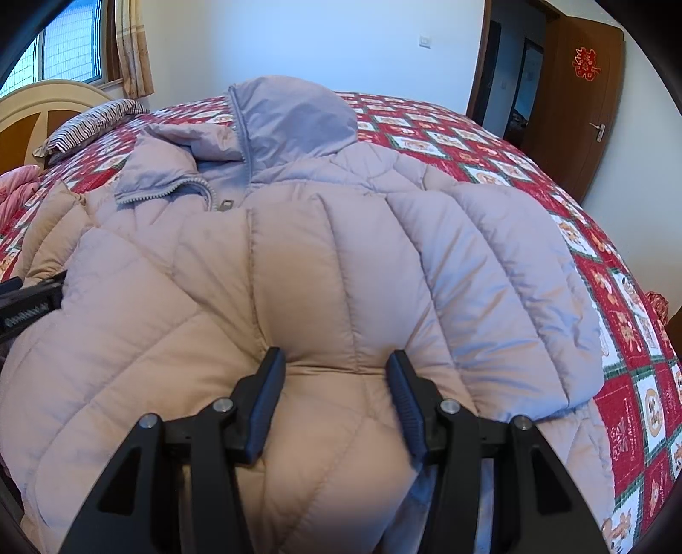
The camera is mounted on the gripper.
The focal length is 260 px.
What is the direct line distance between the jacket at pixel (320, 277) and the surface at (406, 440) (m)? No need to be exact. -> 0.08
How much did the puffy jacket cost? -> The photo doesn't show what the jacket cost, so I can't tell.
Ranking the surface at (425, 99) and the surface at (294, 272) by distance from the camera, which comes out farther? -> surface at (425, 99)
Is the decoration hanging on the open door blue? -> No, the decoration on the door is red.
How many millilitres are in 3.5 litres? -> 3,500 millilitres
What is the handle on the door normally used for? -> It is normally used to open and close the door.
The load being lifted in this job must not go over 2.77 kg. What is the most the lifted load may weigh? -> The load may weigh at most 2.77 kg.
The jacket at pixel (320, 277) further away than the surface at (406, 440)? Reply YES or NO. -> YES.
